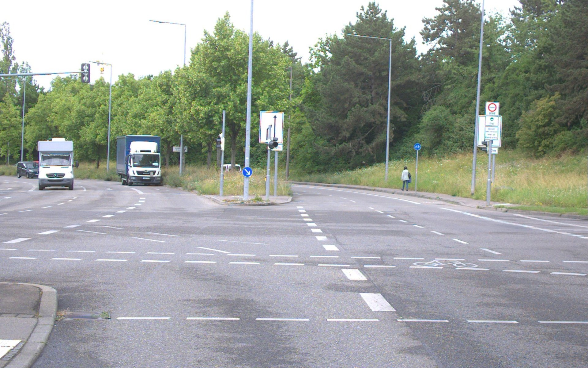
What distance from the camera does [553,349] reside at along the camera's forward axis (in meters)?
8.81

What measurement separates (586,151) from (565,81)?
8087 mm

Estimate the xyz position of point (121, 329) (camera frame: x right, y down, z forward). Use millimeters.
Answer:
(-1600, 1385, 9830)

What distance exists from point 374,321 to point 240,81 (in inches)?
2099

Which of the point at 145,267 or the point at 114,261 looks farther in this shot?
the point at 114,261

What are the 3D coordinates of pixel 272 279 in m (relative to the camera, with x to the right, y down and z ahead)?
(-0.27, 1.30, 13.88)

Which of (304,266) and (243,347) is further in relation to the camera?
(304,266)

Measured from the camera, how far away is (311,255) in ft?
60.0

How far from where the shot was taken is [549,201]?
1691 inches

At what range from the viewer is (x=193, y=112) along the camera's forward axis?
2799 inches

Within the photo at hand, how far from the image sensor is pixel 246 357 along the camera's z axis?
833 cm

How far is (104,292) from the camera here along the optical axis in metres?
12.2

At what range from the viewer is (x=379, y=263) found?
16.7 meters

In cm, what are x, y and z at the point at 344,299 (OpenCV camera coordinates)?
(61, 136, 1211)

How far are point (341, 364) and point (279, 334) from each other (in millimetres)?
1348

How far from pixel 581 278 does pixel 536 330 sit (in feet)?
17.4

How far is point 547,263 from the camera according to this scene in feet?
56.9

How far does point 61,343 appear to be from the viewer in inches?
350

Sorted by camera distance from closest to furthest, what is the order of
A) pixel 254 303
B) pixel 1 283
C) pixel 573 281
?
pixel 254 303 < pixel 1 283 < pixel 573 281

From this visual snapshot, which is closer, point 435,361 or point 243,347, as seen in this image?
point 435,361

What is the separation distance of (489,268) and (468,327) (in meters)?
6.39

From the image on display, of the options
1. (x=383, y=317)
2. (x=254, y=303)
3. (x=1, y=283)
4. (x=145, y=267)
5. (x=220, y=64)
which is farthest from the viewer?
(x=220, y=64)

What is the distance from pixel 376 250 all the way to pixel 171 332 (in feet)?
34.3
